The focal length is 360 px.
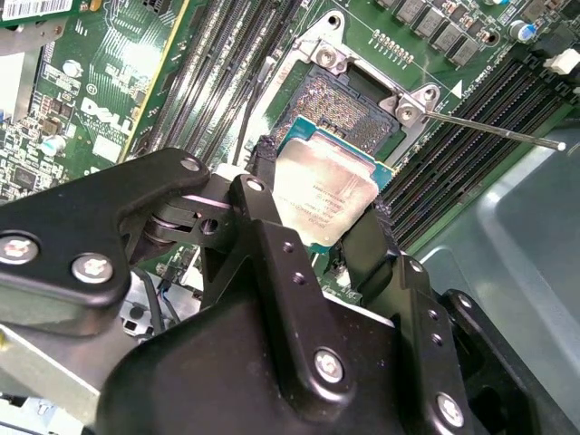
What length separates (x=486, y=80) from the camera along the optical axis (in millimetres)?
164

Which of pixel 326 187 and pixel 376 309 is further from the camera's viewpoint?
pixel 326 187

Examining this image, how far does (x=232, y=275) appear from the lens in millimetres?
92

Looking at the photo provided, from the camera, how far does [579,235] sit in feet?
0.47

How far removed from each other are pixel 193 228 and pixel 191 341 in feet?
0.16

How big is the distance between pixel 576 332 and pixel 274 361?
0.12 metres

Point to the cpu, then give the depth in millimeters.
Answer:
[319,207], 149 millimeters

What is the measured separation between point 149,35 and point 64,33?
0.129 ft

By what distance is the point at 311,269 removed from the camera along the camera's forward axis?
0.270 feet

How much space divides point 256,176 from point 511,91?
12.9 cm

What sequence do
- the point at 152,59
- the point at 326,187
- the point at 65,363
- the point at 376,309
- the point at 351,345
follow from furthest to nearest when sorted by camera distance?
the point at 152,59 → the point at 326,187 → the point at 376,309 → the point at 351,345 → the point at 65,363

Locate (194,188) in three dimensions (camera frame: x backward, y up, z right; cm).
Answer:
(-10.2, 0.8, -2.7)

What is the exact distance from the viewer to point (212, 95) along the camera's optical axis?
172 millimetres

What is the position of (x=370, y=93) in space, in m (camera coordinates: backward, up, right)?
(-0.169, 0.057, 0.038)

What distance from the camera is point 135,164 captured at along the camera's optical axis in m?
0.09

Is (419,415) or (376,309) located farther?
(376,309)

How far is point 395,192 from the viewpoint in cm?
19.6

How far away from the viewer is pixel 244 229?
0.09 meters
